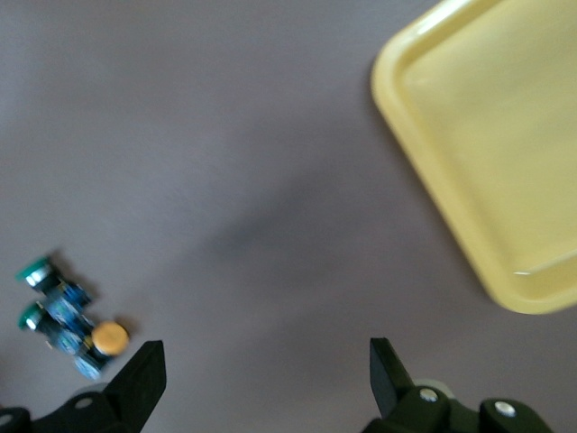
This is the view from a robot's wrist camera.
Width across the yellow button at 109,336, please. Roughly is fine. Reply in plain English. roughly 4cm
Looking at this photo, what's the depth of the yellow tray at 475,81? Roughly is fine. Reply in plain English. Maybe 27cm.
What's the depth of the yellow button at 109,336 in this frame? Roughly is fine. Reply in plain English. About 41cm from the camera.
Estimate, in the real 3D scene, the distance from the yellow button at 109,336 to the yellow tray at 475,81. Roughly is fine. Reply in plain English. I get 46cm.
